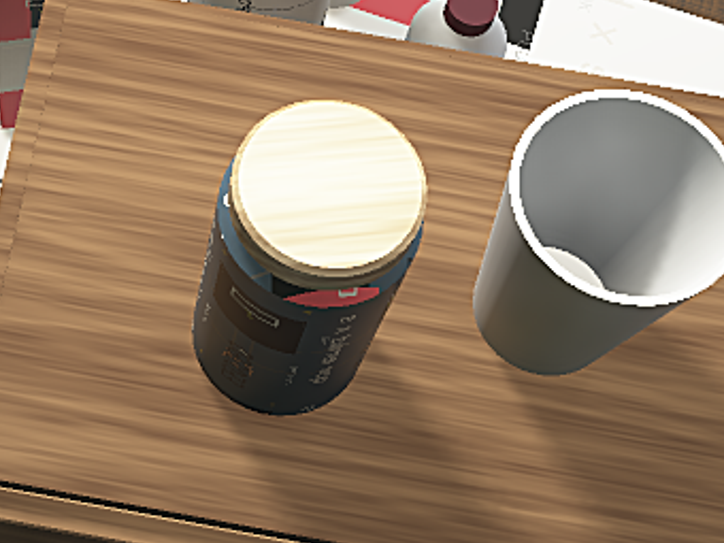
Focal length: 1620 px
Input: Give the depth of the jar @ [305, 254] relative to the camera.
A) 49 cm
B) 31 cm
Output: A) 49 cm
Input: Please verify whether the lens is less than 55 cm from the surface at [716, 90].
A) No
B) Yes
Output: A) No
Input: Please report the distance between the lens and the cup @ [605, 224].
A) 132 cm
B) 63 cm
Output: B) 63 cm
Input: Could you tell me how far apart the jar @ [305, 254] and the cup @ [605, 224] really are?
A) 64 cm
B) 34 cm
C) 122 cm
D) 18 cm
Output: D) 18 cm
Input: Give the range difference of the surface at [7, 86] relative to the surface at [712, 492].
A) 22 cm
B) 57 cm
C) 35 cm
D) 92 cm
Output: C) 35 cm
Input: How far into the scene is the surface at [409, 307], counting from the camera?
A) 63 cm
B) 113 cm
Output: A) 63 cm
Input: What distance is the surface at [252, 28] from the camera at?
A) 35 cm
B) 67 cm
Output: B) 67 cm
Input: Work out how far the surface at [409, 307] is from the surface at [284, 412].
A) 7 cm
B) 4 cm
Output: A) 7 cm
